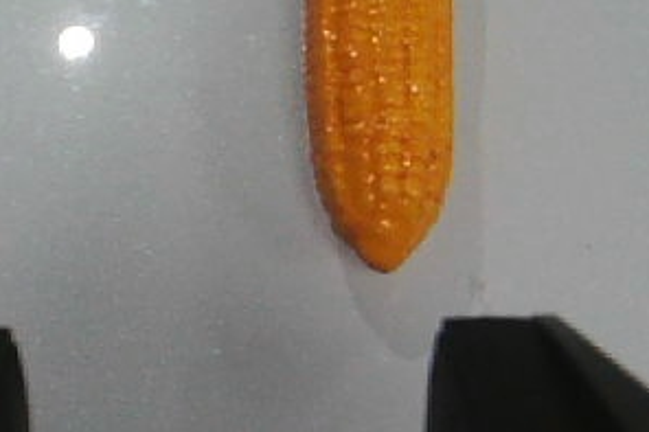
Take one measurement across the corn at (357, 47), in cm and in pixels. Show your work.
Actual span ~ 3.9 cm
Edge pixels: (305, 47), (450, 47)
Apparent span = 450 - 305 = 145 px
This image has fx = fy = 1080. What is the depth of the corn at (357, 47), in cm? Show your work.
Depth = focal length * actual span / apparent span = 1080 * 3.9 / 145 = 29.0 cm
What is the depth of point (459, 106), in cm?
32.1
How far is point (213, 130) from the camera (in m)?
0.324
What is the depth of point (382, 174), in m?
0.275
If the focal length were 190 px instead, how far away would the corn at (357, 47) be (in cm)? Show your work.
Depth = focal length * actual span / apparent span = 190 * 3.9 / 145 = 5.1 cm
